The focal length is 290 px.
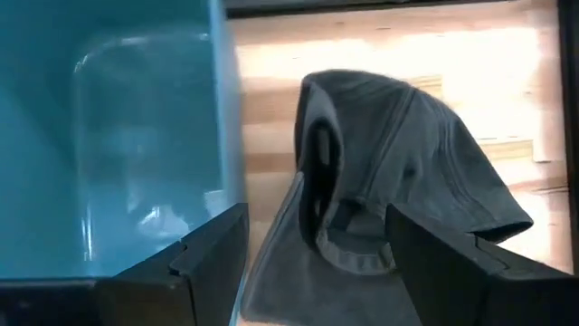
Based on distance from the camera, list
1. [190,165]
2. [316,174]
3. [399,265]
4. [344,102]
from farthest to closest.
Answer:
[190,165], [344,102], [316,174], [399,265]

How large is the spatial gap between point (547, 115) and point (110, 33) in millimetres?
395

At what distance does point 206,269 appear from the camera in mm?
66

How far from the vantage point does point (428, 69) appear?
26.1 cm

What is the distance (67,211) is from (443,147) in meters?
0.330

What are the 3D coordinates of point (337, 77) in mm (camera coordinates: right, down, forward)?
(35, -67, 227)

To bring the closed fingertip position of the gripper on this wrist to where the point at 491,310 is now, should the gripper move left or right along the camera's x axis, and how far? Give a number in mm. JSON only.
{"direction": "right", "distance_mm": 29}

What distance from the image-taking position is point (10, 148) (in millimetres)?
217

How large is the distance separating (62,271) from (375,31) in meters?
0.345

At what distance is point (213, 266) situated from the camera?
7.0 centimetres

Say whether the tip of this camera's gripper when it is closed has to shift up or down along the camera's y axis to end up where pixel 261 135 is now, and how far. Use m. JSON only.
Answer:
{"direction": "up", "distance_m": 0.045}

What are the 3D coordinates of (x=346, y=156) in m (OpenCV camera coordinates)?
(0.045, -0.007, 0.248)

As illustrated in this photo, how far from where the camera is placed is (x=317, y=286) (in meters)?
0.248

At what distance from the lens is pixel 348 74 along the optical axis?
0.229 m

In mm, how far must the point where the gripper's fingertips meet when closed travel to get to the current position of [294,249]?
119

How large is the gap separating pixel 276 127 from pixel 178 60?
0.109 metres

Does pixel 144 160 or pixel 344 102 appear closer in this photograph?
pixel 344 102

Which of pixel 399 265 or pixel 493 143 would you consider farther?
pixel 493 143

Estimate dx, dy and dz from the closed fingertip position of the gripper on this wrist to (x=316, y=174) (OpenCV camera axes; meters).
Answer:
(0.004, -0.012, 0.072)

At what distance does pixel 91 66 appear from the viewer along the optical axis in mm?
269

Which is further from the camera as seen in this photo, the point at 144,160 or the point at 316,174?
the point at 144,160

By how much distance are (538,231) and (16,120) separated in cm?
43.8

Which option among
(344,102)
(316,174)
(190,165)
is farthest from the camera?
(190,165)

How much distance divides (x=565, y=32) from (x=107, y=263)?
458mm

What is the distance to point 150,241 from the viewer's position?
267mm

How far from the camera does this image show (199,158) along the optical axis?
265 mm

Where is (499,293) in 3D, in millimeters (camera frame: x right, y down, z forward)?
(40, 25, 56)
